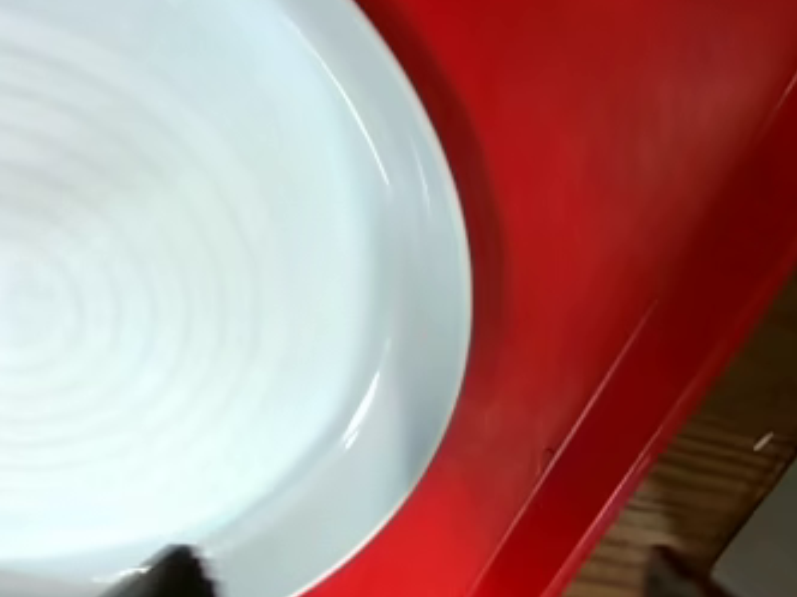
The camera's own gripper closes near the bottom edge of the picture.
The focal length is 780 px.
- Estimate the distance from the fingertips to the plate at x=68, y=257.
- 10.4 centimetres.
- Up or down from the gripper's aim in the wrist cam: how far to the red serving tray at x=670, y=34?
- Up: 5.4 centimetres.
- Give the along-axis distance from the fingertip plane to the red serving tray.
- 8.8 centimetres.
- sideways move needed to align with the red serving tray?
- Right: 4.8 centimetres.
